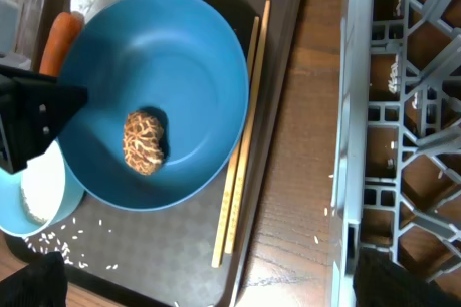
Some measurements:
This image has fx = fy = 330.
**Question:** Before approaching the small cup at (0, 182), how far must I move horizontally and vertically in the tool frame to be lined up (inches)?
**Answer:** 9.7 to the left, 4.2 down

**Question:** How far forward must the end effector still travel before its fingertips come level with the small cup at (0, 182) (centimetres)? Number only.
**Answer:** 25.3

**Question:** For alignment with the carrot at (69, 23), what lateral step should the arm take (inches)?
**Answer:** 6.4 to the left

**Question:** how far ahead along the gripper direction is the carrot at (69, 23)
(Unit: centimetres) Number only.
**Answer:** 31.8

